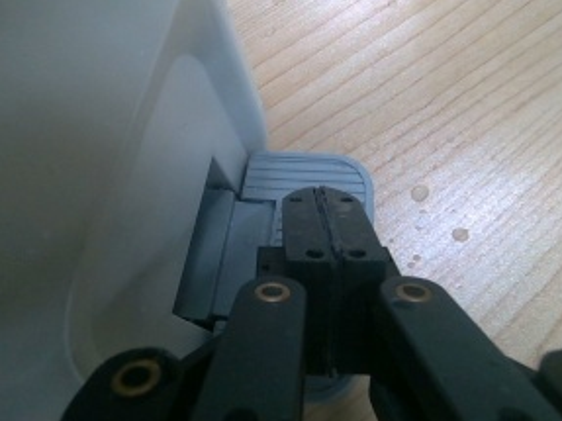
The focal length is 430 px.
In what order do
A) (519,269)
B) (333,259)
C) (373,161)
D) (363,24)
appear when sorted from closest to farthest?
1. (333,259)
2. (519,269)
3. (373,161)
4. (363,24)

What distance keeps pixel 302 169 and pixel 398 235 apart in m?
0.033

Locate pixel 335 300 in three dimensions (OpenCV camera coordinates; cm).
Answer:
(1.0, 1.6, 7.7)

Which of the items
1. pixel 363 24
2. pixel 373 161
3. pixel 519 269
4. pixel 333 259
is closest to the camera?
pixel 333 259

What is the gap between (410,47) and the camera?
14.7 centimetres

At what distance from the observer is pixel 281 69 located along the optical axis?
0.509 feet

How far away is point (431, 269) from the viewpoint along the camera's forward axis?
0.114m

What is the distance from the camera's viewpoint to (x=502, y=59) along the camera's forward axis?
138mm

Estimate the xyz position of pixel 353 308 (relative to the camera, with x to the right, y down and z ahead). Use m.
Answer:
(0.013, 0.018, 0.077)

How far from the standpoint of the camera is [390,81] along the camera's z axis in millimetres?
143

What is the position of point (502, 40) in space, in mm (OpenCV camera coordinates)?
(74, -57, 141)

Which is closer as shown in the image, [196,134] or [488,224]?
[196,134]

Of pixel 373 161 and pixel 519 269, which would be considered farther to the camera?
pixel 373 161

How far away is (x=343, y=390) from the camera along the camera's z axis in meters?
0.090

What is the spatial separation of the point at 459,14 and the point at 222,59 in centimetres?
10.0

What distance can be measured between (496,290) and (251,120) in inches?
3.07

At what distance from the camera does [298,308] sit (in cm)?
6.6

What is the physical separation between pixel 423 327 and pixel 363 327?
18 millimetres

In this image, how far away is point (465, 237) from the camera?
0.116 m

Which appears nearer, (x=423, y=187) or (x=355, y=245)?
(x=355, y=245)

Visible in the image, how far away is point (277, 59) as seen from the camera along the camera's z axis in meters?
0.158

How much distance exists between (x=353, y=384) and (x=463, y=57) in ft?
0.364

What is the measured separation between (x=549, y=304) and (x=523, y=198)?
0.029 meters
